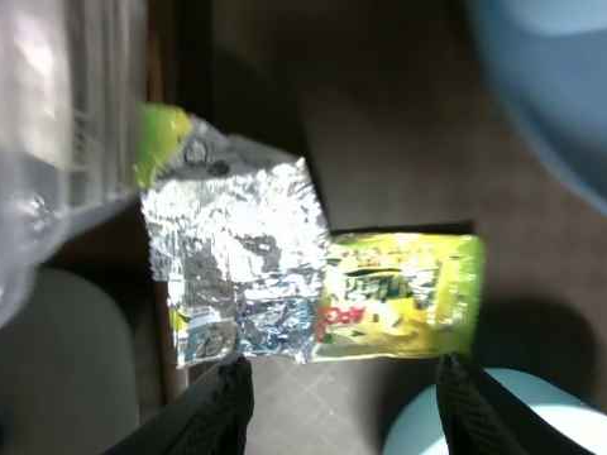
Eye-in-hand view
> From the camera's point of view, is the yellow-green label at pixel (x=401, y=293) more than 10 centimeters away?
Yes.
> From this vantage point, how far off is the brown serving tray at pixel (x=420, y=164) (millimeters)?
Looks like 166 millimeters.
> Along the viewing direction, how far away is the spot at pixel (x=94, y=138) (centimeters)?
About 11.6 centimeters from the camera.
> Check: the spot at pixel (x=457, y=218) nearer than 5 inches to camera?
No.
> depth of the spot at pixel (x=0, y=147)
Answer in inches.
About 3.0 inches from the camera.
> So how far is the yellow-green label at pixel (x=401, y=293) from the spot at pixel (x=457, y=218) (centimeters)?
About 4.0 centimeters, straight-line.
